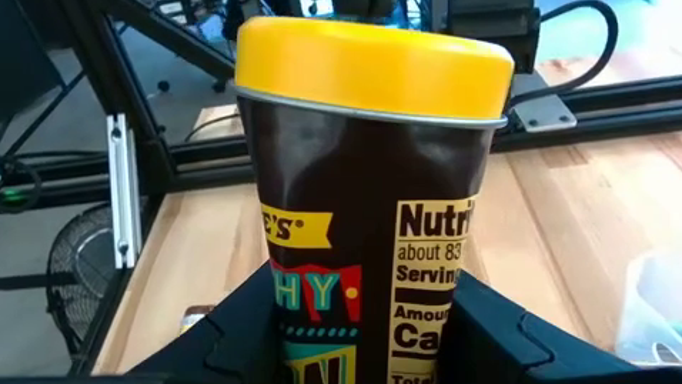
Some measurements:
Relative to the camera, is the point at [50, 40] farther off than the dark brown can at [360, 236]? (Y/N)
Y.
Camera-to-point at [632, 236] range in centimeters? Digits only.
38.7
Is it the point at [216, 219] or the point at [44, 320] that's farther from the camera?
point at [44, 320]
